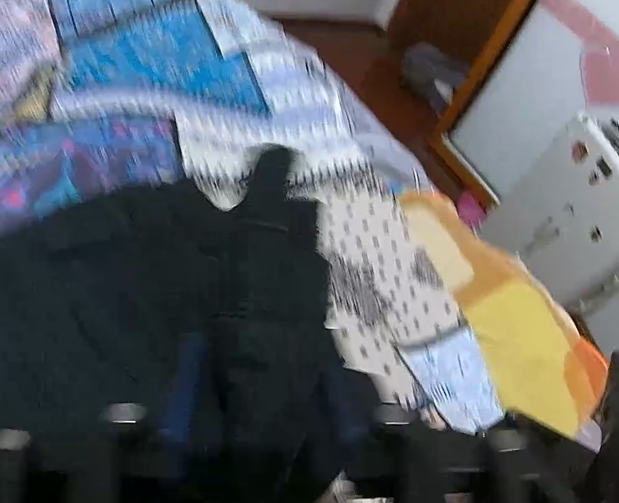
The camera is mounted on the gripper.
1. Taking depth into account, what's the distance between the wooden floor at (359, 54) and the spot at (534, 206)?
138.7 cm
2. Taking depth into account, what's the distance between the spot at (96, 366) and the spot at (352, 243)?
26.9 cm
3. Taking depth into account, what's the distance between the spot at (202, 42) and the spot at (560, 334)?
60.6 cm
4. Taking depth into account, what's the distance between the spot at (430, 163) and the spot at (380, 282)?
122.5 cm
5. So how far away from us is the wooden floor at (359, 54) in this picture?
188.5 cm
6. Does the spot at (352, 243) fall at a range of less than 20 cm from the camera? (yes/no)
No
